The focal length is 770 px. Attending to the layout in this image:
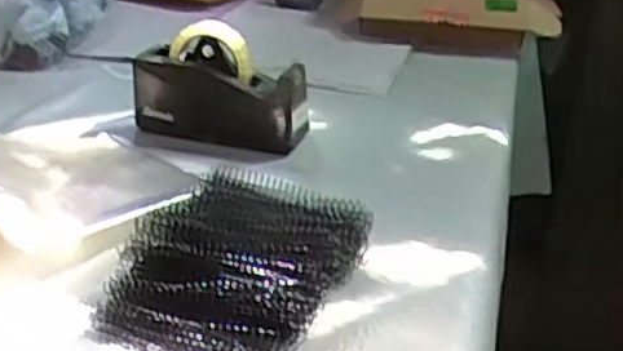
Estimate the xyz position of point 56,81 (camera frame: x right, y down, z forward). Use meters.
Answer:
(-0.377, -0.139, 1.110)

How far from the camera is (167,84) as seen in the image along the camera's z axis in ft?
3.030

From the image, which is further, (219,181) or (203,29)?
(203,29)

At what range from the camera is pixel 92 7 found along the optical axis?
50.62 inches

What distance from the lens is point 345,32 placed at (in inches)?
53.18

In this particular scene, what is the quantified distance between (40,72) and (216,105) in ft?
1.107

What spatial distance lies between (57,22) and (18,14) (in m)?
0.069

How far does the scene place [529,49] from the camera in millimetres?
1480

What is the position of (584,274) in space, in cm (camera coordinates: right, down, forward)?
(59.5, 21.8, 174.1)

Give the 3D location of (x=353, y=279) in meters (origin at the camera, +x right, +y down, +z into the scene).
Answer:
(0.036, 0.090, 0.667)

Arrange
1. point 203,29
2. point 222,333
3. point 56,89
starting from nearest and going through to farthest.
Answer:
point 222,333, point 203,29, point 56,89

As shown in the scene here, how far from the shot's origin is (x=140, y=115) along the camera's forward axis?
37.93 inches

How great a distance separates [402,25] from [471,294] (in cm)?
77.5

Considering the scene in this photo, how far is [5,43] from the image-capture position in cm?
115.4

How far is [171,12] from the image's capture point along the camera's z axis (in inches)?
60.16

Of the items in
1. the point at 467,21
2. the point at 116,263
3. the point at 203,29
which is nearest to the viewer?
the point at 116,263

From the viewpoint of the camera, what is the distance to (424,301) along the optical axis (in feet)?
2.135

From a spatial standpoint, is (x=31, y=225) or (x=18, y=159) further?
(x=18, y=159)

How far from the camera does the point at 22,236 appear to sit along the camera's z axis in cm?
64.6

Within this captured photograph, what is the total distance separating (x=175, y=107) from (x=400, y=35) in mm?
547

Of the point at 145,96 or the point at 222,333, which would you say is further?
the point at 145,96

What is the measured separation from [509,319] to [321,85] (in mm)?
855

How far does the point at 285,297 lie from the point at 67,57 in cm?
77.8
